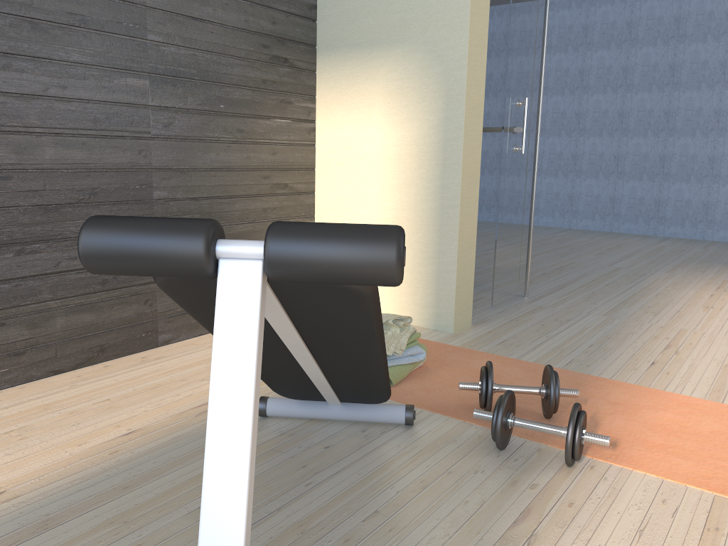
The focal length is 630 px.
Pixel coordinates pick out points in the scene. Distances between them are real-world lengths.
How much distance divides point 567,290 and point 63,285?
3039mm

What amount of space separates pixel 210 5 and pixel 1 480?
203 centimetres

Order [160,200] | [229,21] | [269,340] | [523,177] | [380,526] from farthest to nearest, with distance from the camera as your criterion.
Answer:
[523,177] > [229,21] > [160,200] > [380,526] > [269,340]

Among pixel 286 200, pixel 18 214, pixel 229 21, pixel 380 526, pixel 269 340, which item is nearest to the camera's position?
pixel 269 340

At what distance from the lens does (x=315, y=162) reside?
11.2 ft

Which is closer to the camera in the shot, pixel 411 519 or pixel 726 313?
pixel 411 519

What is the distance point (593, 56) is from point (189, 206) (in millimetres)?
6286

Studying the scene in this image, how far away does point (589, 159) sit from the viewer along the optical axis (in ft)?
25.1

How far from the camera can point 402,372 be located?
7.76 ft

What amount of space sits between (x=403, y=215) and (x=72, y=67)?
5.18 ft

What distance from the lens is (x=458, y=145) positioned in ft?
9.53

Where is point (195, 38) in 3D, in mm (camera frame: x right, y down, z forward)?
(-715, -996, 2680)

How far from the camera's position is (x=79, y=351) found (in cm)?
243

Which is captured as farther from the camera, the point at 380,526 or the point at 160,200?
the point at 160,200

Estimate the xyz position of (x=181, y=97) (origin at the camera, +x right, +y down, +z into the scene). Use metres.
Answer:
(-0.77, -0.74, 2.66)

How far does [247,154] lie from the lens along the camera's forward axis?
3.00 metres

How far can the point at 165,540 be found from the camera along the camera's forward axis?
1.38 meters

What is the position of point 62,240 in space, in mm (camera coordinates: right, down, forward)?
(-1109, -119, 2322)

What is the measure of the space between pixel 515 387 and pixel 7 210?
181 centimetres

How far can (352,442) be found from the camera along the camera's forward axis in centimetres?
187

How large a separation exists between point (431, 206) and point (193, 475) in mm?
1792

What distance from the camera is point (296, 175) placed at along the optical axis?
3305 mm

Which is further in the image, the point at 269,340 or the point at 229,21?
the point at 229,21
